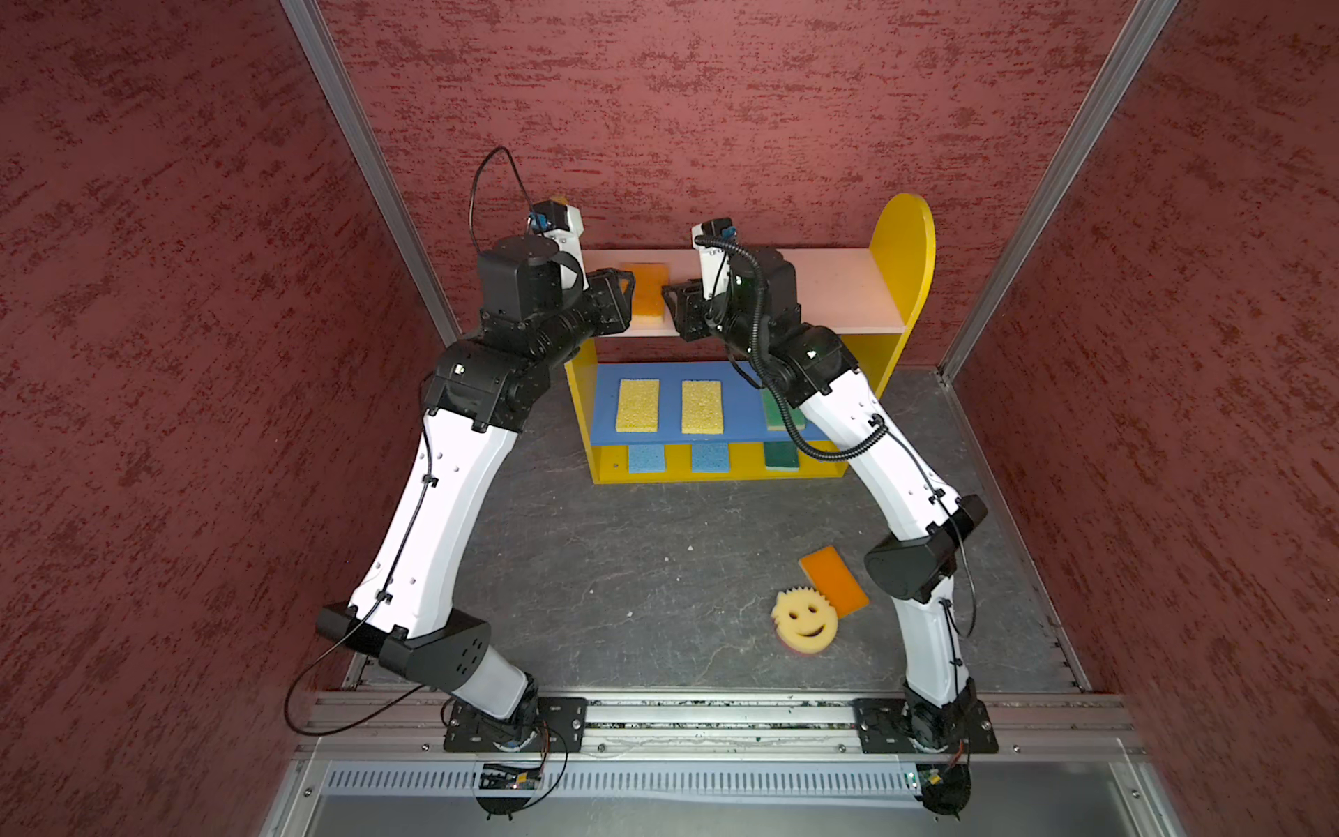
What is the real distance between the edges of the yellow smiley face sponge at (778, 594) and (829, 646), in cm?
10.8
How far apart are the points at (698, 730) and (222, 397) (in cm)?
77.6
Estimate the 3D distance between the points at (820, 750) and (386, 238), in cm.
114.5
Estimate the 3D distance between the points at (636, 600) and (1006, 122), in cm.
102.4
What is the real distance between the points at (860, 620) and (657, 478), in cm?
44.9
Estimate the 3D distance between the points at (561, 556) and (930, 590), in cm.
62.9
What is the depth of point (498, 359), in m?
0.42
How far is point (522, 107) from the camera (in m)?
0.82
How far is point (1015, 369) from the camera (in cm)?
104.1
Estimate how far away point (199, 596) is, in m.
0.58
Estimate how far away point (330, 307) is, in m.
0.81
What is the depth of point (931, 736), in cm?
65.9
